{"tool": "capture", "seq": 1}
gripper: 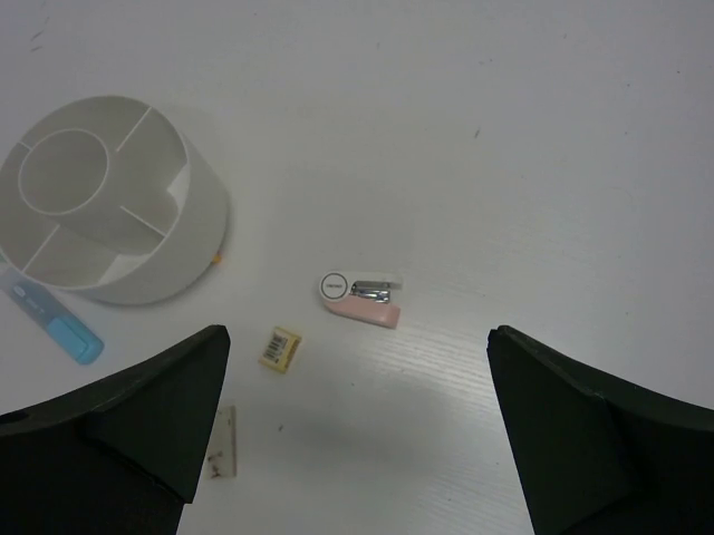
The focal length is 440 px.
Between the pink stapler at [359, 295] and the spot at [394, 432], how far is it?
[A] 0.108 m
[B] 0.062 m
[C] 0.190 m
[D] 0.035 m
A
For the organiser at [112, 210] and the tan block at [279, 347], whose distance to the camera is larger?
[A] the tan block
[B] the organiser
A
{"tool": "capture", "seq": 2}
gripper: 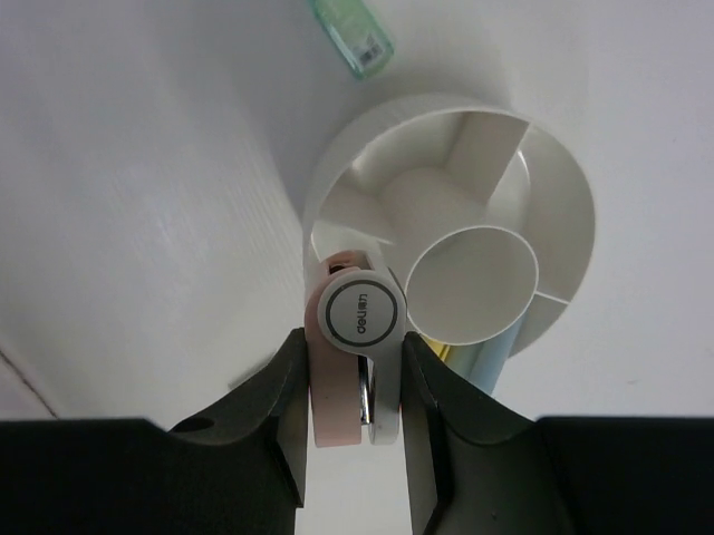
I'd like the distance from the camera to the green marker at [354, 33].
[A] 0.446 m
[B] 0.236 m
B
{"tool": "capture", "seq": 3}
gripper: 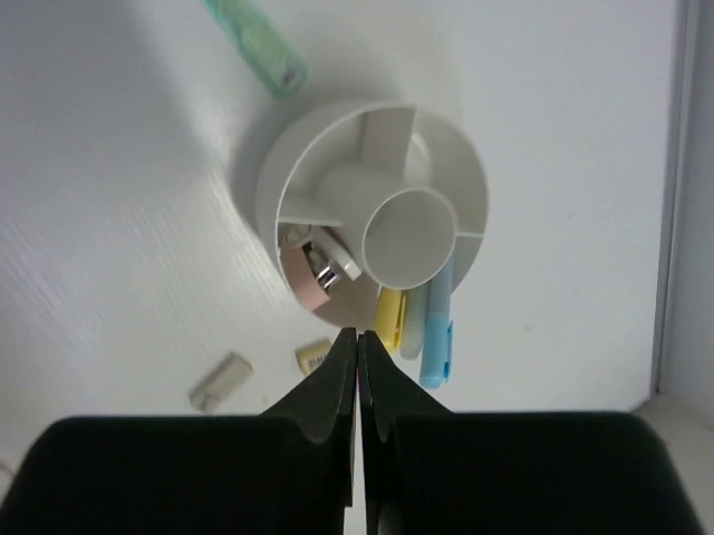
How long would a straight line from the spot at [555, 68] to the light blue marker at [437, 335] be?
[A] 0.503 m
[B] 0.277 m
B
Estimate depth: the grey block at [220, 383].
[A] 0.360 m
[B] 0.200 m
A
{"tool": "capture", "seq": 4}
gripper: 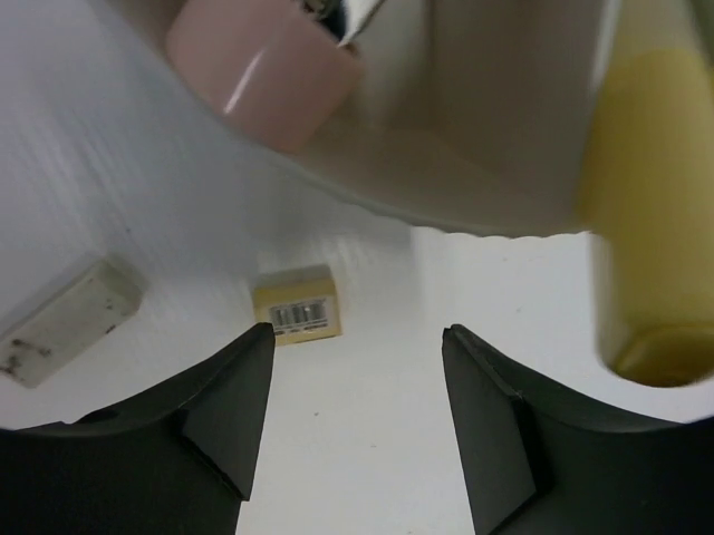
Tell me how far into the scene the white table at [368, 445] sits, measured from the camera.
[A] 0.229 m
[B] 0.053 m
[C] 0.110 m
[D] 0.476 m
A
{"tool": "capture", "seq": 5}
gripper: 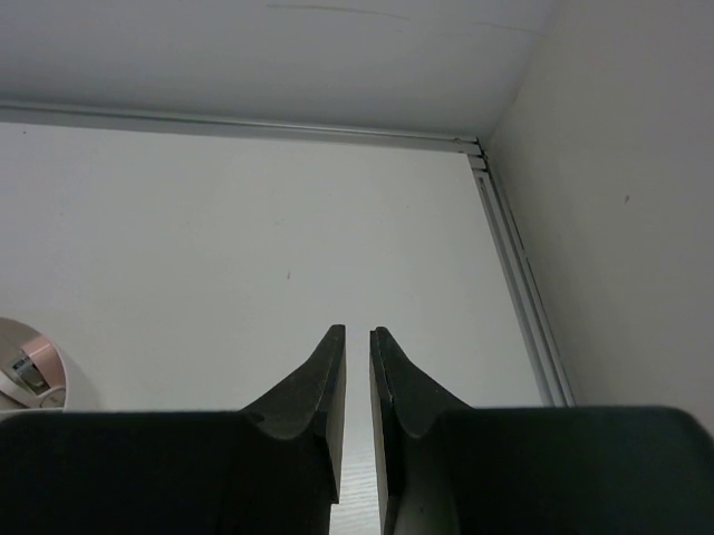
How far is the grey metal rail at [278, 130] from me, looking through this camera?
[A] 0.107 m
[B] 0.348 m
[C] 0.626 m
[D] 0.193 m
C
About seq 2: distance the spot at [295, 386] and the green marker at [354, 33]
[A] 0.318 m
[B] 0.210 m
B
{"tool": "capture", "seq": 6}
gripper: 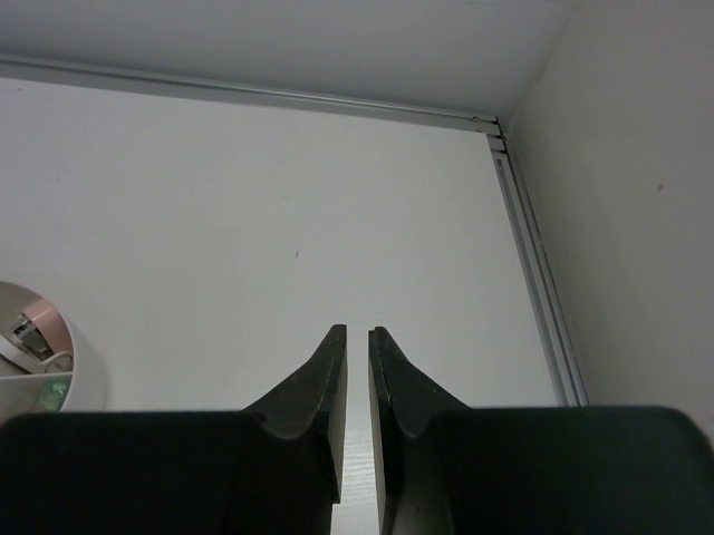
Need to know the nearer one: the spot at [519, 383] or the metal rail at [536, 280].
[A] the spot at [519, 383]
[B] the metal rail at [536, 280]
A
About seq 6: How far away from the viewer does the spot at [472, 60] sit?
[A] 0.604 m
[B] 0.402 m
A
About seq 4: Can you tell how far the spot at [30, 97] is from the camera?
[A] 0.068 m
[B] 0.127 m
B
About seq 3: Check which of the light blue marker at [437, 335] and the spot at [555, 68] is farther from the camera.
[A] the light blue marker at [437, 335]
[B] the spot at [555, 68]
B
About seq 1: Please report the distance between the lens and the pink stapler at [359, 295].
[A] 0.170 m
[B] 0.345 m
B
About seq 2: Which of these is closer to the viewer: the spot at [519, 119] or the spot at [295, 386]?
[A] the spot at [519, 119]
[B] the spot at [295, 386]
B
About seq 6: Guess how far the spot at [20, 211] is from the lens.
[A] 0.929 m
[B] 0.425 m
B
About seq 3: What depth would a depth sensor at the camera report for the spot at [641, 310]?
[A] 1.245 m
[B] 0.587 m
B
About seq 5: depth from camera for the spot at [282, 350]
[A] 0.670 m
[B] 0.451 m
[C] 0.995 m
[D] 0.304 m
B
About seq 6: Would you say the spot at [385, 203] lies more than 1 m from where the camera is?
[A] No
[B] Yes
A
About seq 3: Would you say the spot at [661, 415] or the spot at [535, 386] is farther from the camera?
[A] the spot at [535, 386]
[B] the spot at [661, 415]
B
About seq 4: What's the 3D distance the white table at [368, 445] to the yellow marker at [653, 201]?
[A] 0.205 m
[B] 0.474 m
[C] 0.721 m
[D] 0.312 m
A
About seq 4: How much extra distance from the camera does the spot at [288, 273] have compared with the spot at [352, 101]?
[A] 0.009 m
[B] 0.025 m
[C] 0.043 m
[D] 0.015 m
B
